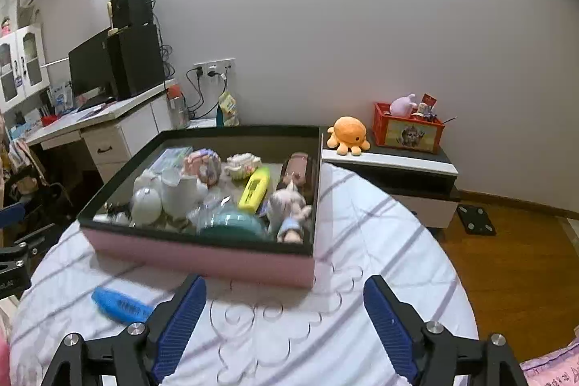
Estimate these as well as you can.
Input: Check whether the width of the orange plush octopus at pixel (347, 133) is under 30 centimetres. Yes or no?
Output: yes
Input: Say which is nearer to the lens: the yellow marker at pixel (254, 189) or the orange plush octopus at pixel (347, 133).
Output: Closer: the yellow marker
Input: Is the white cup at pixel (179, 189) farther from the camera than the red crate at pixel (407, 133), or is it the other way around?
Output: The red crate.
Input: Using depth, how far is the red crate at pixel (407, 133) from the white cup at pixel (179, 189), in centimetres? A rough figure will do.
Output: Estimated: 108 centimetres.
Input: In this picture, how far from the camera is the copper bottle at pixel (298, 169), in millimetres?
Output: Roughly 285 millimetres from the viewpoint.
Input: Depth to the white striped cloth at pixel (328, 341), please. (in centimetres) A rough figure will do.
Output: Its depth is about 18 centimetres.
